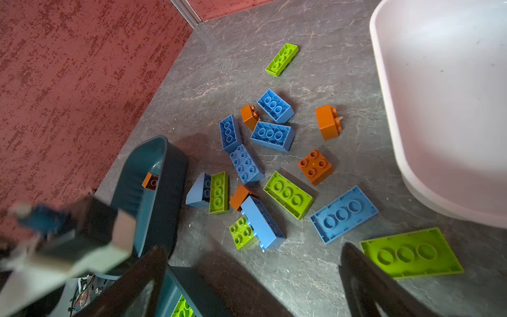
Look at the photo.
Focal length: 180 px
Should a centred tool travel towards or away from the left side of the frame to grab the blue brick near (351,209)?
away from

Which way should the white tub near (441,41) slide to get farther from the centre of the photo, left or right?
right

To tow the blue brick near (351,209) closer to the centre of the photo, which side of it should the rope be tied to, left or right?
left

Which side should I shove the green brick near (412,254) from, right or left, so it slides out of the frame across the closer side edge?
left

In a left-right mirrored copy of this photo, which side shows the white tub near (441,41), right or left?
left

